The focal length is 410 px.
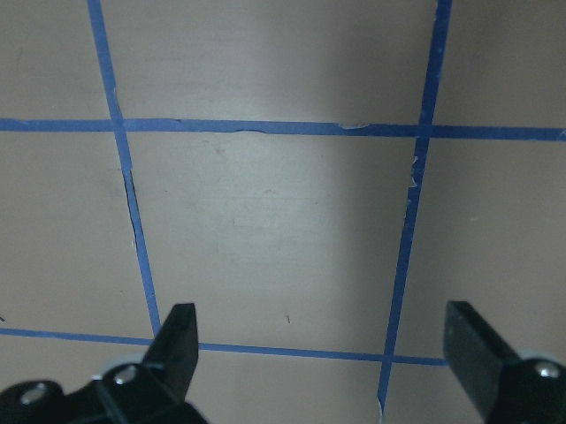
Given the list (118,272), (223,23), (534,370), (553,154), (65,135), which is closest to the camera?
(534,370)

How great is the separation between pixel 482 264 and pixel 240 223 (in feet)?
0.702

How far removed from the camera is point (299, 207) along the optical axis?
0.349 meters

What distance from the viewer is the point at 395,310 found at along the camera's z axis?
39.1 cm

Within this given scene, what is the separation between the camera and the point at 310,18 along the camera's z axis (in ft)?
0.929

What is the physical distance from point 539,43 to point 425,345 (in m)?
0.281

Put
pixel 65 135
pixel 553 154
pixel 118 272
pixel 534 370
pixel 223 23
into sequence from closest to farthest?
pixel 534 370, pixel 223 23, pixel 553 154, pixel 65 135, pixel 118 272

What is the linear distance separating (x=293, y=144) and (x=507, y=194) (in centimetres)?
17.5

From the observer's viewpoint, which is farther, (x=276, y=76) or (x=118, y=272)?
(x=118, y=272)

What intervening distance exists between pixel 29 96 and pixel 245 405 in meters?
0.377

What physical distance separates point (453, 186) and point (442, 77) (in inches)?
3.42

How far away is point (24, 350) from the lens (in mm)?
463

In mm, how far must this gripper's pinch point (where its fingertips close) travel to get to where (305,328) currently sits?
263

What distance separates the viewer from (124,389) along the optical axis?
0.093 meters

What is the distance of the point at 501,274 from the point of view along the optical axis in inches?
14.28

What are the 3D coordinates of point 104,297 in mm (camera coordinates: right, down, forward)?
(-186, 87, 415)

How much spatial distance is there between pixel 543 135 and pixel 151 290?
36.4 cm

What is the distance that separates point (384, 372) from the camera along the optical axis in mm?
428

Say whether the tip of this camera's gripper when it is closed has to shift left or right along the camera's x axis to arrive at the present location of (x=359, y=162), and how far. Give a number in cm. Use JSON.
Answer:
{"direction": "right", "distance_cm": 4.3}

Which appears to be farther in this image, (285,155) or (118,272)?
(118,272)

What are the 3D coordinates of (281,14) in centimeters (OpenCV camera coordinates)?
(-0.6, -13.5, 28.3)

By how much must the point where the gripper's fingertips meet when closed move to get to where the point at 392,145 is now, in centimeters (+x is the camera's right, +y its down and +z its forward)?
(6.7, -8.9, 15.9)

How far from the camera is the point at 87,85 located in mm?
318

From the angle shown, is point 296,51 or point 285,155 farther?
point 285,155

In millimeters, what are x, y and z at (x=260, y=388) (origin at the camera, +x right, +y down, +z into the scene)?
(-33, 196, 456)

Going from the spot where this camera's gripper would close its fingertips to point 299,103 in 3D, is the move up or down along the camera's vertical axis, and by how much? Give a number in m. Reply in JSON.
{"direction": "up", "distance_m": 0.119}

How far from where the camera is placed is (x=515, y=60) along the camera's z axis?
11.17 inches
